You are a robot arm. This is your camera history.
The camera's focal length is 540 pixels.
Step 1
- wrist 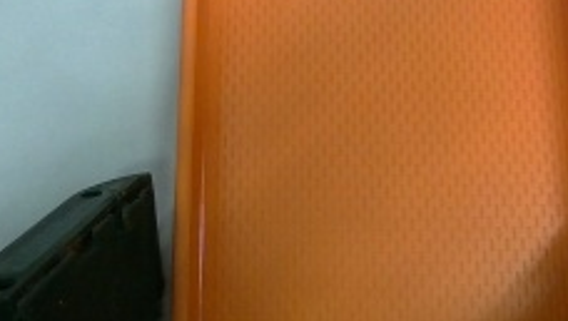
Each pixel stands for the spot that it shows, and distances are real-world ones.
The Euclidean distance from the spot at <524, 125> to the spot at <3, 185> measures 9.6 cm.
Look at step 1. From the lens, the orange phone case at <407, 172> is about 9.1 cm away.
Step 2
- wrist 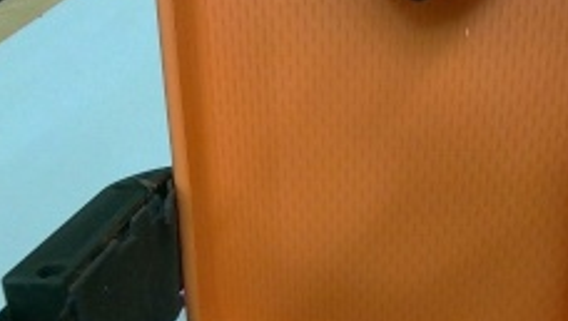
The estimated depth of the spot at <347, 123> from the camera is 9.1 cm.
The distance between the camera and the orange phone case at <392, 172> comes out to 9.0 cm.
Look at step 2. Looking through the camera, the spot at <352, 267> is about 9.2 cm away.
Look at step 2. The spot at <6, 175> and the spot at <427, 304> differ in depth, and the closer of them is the spot at <427, 304>.
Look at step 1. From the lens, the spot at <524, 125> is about 9.2 cm away.
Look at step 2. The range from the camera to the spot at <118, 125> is 29.7 cm.
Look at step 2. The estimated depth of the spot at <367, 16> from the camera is 8.8 cm.
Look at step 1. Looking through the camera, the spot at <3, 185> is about 10.6 cm away.
